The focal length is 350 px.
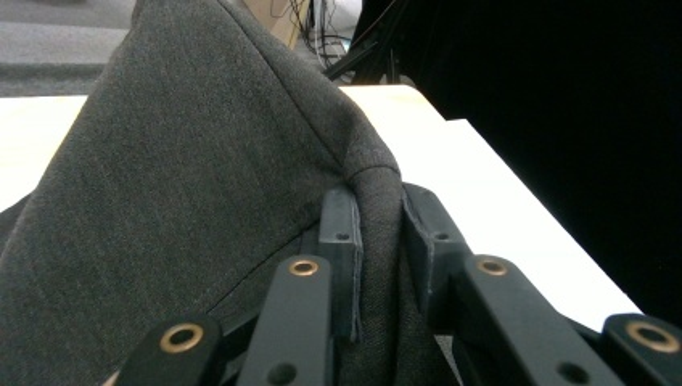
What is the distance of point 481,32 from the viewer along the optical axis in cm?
112.7

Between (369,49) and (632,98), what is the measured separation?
2.688ft

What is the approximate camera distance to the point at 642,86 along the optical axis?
2.597 ft

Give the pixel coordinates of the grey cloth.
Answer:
[201,185]

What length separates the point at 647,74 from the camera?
2.566ft

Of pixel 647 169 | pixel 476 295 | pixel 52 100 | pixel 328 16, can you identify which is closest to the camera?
pixel 476 295

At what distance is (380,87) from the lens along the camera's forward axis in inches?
19.32

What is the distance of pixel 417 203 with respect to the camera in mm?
96

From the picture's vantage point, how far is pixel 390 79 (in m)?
1.374

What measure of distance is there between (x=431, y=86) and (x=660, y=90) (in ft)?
2.230

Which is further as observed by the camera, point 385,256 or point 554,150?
point 554,150

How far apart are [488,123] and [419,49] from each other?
0.419 metres

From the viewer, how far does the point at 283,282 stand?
2.60 inches

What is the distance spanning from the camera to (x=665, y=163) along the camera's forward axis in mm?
776

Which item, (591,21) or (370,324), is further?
(591,21)

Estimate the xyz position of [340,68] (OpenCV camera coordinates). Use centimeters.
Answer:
(-0.7, -47.6, 133.0)

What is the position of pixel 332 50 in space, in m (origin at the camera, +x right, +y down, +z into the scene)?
(-0.048, -0.695, 1.698)

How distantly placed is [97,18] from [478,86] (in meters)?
1.357
